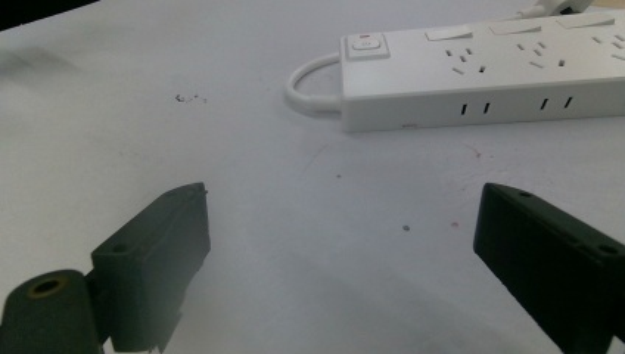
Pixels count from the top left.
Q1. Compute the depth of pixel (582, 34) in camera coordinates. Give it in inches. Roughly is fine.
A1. I'd estimate 8 in.

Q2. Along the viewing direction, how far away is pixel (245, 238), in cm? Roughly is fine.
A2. The camera is 16 cm from pixel (245, 238).

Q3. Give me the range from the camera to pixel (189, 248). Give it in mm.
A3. That's 81 mm.

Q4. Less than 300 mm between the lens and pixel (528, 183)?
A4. Yes

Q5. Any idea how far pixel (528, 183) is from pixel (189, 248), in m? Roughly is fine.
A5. Straight line: 0.16 m.

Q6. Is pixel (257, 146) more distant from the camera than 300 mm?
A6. No

